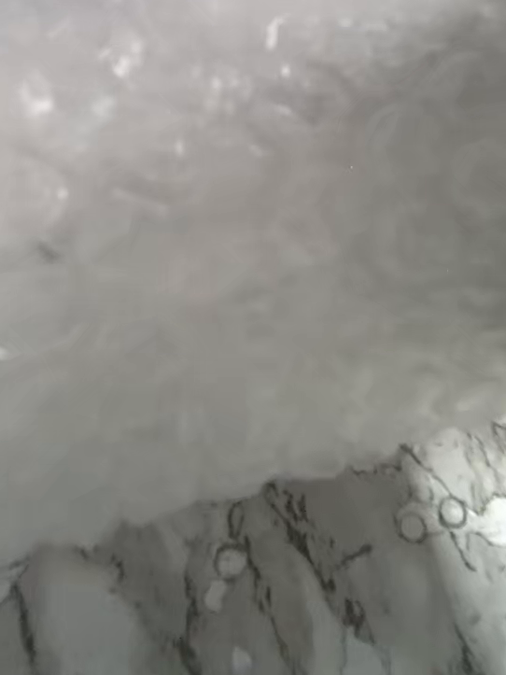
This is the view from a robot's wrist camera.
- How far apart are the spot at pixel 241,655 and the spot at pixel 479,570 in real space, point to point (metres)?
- Approx. 0.042 metres
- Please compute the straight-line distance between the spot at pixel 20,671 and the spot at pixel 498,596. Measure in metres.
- Approx. 0.074 metres
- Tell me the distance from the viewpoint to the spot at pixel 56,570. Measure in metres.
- Approx. 0.112 metres
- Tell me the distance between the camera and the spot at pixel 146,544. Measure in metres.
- Approx. 0.116 metres
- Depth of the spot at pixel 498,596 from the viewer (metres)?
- Approx. 0.123 metres
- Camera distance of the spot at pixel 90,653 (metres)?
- Approx. 0.110 metres
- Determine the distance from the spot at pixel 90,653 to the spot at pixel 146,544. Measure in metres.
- Approx. 0.016 metres
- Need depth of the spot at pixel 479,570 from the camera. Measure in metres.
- Approx. 0.124 metres
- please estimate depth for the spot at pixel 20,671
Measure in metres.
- Approx. 0.107 metres
